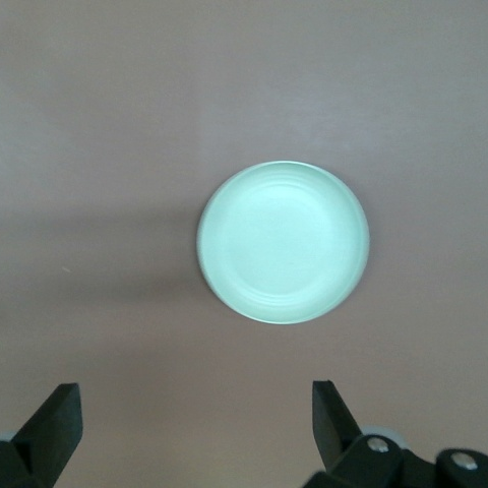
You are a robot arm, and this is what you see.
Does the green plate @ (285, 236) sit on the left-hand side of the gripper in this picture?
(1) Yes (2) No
(2) No
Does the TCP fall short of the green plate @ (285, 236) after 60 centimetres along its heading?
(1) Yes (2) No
(2) No
